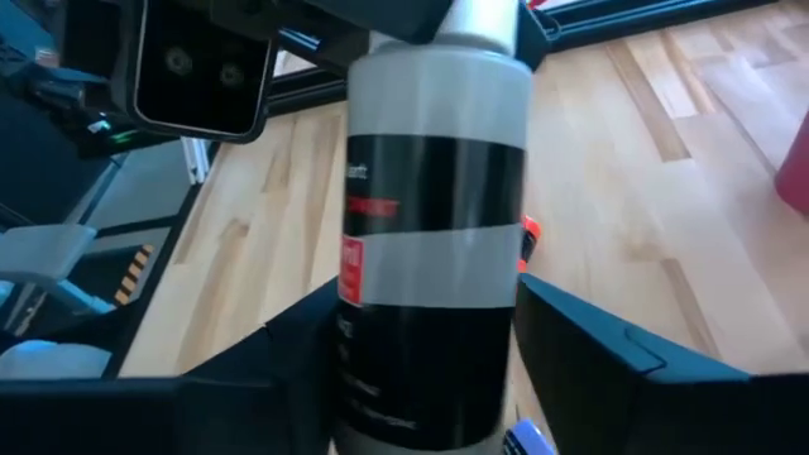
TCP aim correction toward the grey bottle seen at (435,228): left: 0 cm, up: 3 cm
